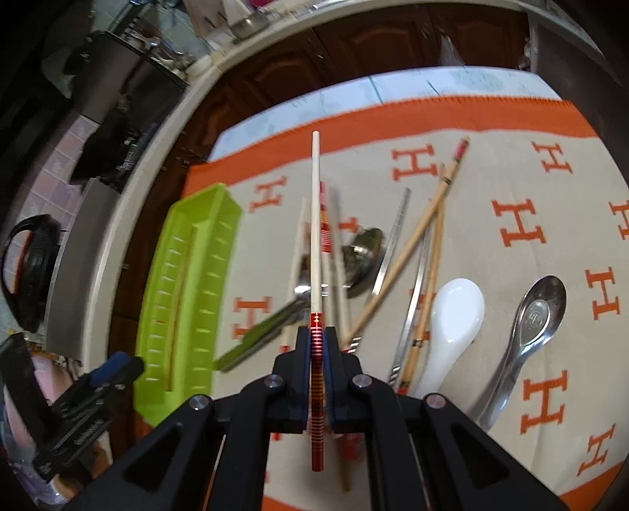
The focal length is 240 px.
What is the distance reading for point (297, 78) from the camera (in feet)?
2.060

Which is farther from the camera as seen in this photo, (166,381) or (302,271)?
(166,381)

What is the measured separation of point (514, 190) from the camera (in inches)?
6.11

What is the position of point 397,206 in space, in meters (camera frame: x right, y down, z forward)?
(0.074, -0.058, 0.203)

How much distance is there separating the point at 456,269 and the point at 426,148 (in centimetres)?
13.4

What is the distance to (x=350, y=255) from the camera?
191 mm

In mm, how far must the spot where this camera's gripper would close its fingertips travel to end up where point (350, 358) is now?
35

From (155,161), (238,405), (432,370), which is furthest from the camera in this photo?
(155,161)

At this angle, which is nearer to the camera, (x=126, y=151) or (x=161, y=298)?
(x=161, y=298)

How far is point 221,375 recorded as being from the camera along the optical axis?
0.741 feet

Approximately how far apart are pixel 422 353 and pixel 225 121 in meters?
0.808

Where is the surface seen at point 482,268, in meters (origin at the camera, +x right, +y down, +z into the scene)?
(0.129, -0.002, 0.154)

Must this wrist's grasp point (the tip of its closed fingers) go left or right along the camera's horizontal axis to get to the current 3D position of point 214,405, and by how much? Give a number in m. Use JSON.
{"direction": "left", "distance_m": 0.035}

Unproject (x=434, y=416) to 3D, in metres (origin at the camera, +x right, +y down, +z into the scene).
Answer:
(0.037, 0.045, 0.058)

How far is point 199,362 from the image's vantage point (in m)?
0.213

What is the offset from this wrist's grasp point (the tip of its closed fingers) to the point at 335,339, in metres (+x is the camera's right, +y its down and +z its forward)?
(0.008, -0.004, -0.019)

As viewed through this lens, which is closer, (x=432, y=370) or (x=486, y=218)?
(x=432, y=370)

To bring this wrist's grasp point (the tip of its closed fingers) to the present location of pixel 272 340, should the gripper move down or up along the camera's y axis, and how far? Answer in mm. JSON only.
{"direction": "down", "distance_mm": 28}

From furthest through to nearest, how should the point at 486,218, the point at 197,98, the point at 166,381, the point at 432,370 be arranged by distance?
the point at 197,98 > the point at 166,381 > the point at 486,218 > the point at 432,370

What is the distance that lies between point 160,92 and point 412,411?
3.185 ft

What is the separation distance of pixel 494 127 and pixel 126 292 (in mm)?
622

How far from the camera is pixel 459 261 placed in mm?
165

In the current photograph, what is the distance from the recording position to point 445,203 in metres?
0.184

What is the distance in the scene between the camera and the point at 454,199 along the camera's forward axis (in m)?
0.181

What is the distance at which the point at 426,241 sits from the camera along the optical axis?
0.182 metres

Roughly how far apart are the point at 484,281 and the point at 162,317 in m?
0.364

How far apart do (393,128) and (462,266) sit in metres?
0.181
